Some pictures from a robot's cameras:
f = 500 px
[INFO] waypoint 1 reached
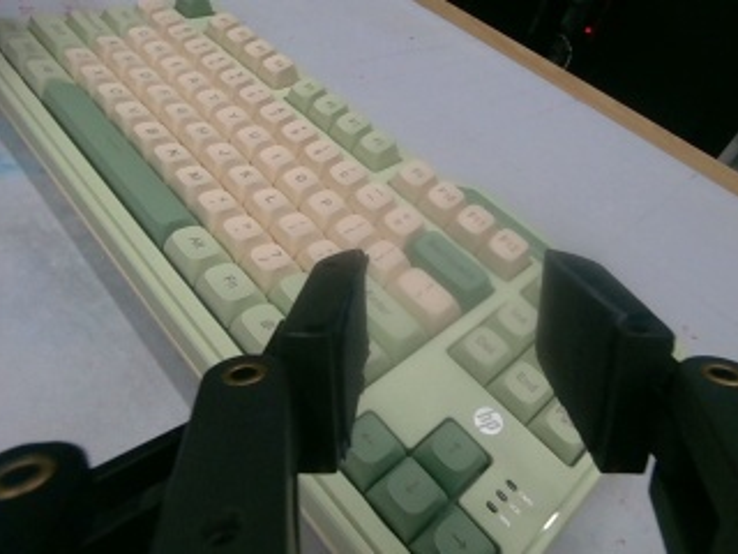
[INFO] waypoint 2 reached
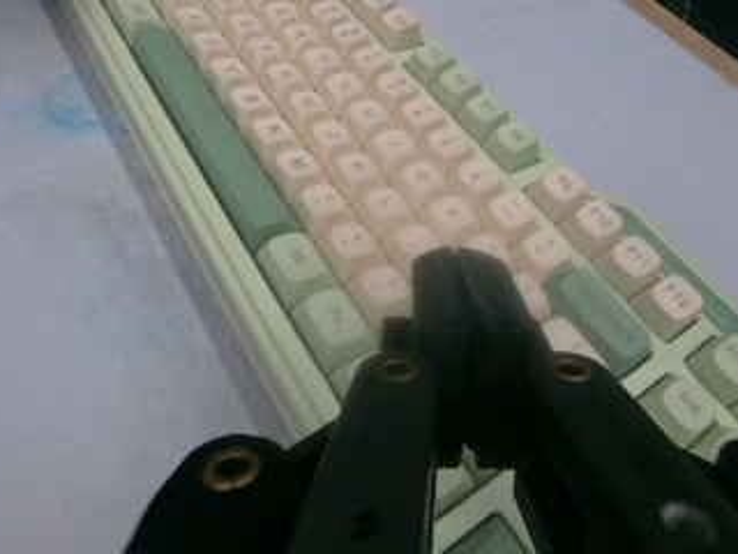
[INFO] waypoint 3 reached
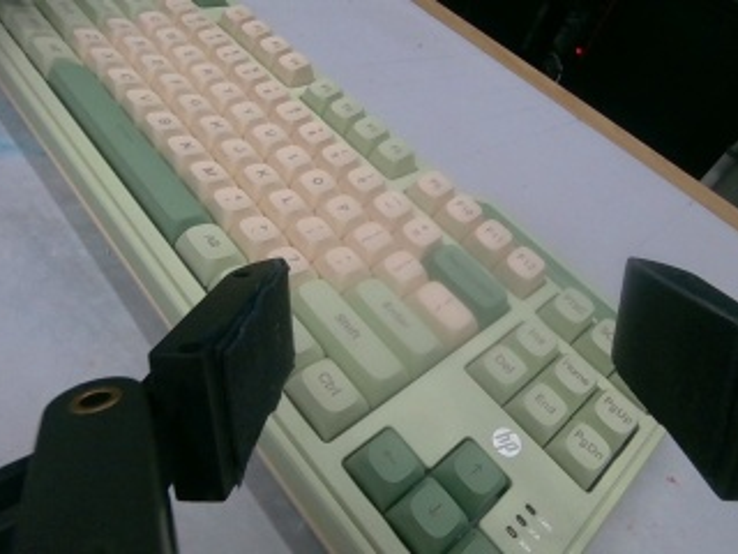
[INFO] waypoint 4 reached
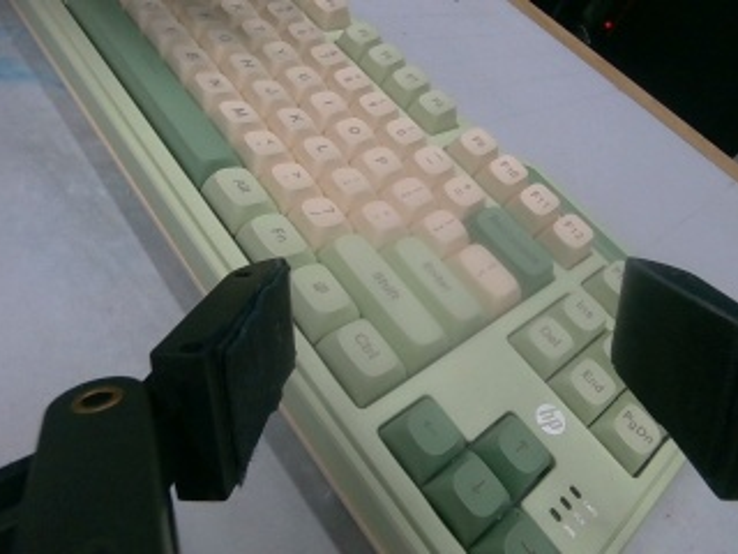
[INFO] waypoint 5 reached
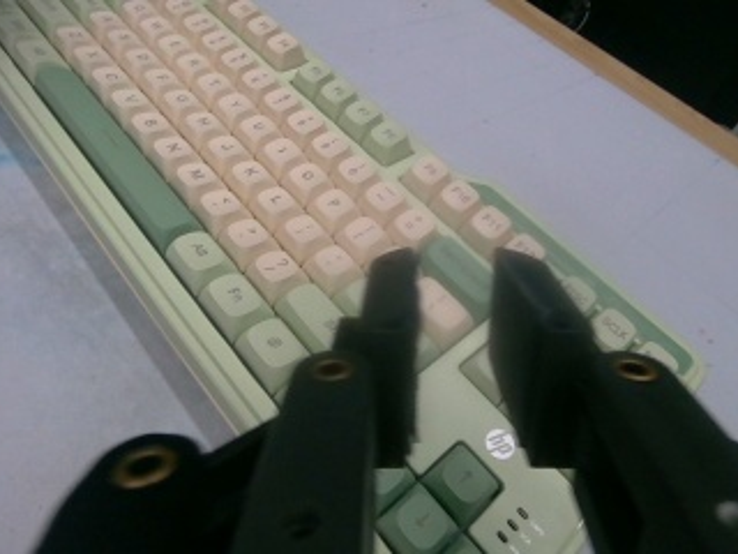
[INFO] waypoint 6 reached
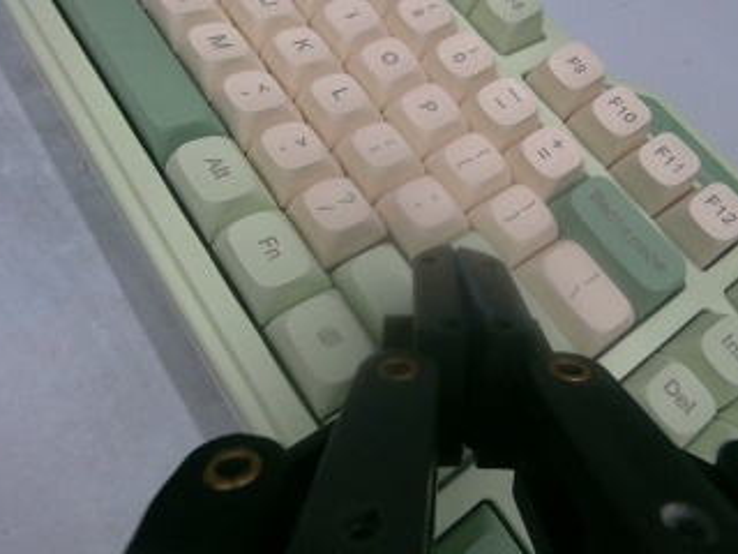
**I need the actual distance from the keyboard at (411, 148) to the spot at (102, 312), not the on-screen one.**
About 3.3 inches.

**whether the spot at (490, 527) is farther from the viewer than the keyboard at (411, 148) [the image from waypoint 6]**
No.

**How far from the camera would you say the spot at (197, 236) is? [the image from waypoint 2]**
About 6.6 inches.

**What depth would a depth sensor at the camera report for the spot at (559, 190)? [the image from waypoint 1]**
About 12.6 inches.

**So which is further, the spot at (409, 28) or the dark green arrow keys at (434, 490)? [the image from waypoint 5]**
The spot at (409, 28).

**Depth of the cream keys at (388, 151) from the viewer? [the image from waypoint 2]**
About 7.4 inches.

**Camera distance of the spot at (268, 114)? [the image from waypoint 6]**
About 4.9 inches.

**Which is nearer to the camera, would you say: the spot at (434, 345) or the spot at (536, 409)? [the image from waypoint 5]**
The spot at (536, 409).

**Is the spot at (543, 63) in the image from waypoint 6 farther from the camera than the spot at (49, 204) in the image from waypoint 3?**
No.

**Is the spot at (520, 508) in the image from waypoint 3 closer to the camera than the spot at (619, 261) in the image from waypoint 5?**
Yes.

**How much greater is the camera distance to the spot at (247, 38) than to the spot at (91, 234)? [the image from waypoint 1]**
About 2.8 inches.

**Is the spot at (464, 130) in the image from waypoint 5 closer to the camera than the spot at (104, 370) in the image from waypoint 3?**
No.

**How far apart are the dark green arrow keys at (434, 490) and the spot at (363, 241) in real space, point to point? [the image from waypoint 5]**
About 3.8 inches.

